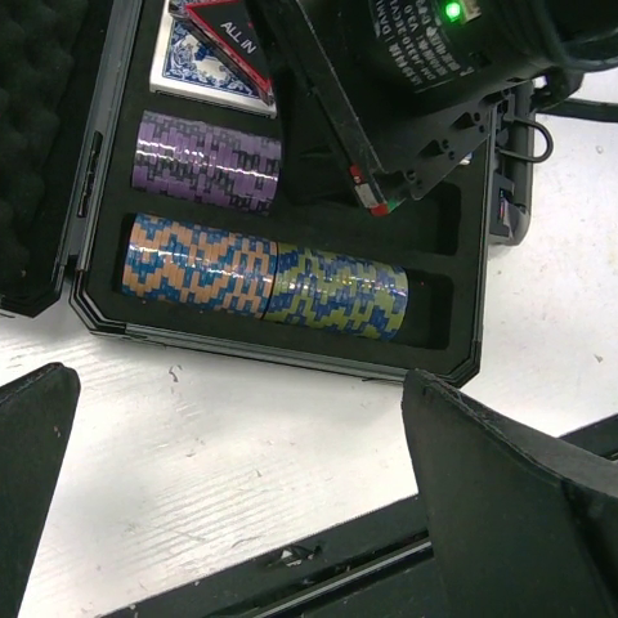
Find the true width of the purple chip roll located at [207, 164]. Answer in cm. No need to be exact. Close to 4 centimeters.
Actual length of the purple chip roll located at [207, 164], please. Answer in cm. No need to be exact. I'd put the purple chip roll located at [207, 164] at 7 centimeters.
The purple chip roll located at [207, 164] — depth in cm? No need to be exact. I'd say 26 centimeters.
